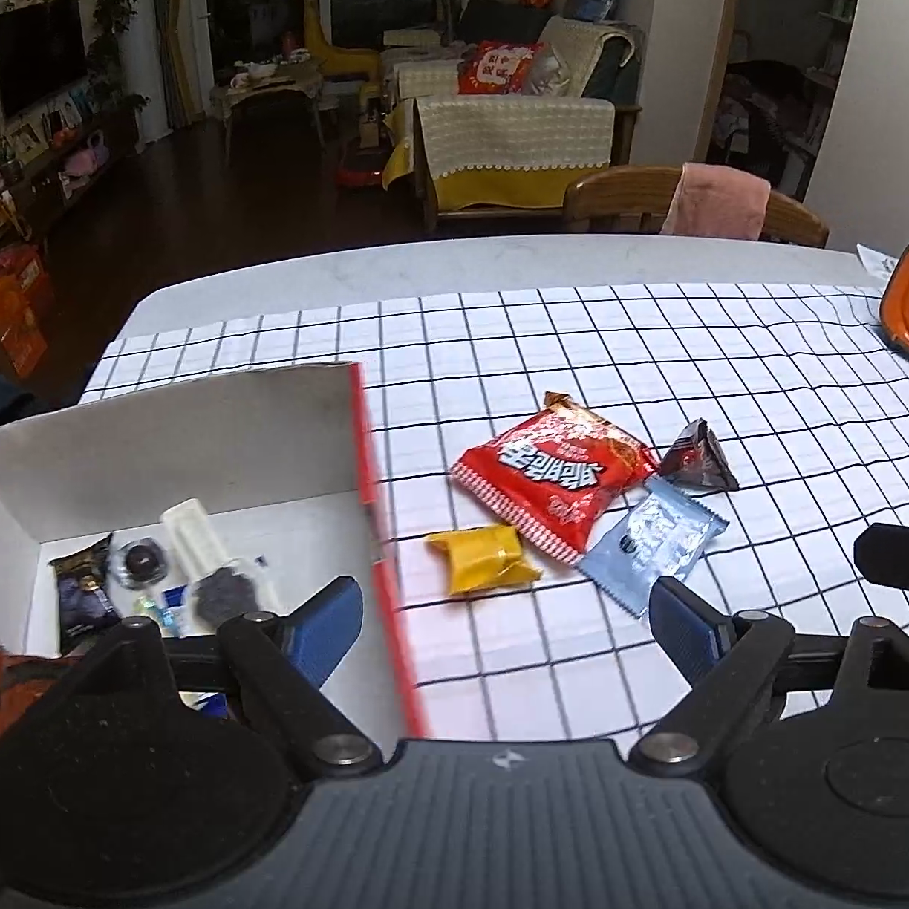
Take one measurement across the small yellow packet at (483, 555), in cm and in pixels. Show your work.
True span ≈ 3.6 cm
Edges: (479, 528), (489, 588)
Span in pixels = √((489 - 479)² + (588 - 528)²) = 61 px
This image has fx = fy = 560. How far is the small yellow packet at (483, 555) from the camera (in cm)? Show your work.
Distance = focal length × true span / span in pixels = 560 × 3.6 / 61 = 33.0 cm
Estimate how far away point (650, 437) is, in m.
0.413
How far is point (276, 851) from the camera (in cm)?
4.1
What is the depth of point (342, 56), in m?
3.495
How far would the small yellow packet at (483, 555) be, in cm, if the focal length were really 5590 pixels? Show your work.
Distance = focal length × true span / span in pixels = 5590 × 3.6 / 61 = 329.9 cm
